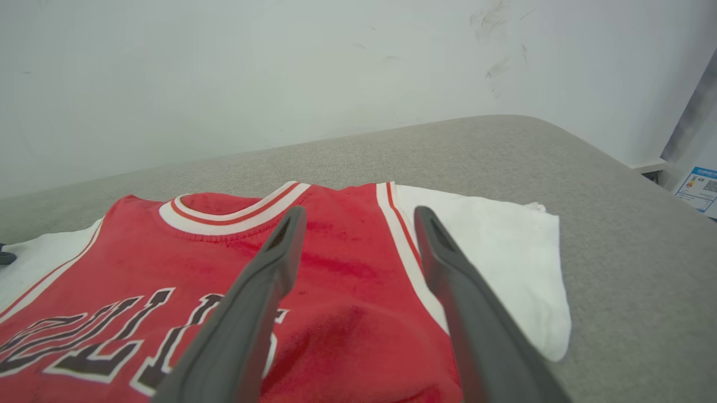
The estimated depth of the spot at pixel (412, 298) from the camera is 6.4 inches.
Given the spot at pixel (451, 297) and the spot at pixel (88, 223), the farther one from the lens is the spot at pixel (88, 223).
From the lens, the spot at pixel (557, 249) is about 7.4 inches away.
Comparing the spot at pixel (119, 24) with the spot at pixel (115, 146), the object at greater depth is the spot at pixel (115, 146).
The distance from the camera to the spot at pixel (274, 249) is 3.3 inches.
The estimated distance from the spot at pixel (115, 146) to the spot at pixel (119, 24) is 9.2 inches.
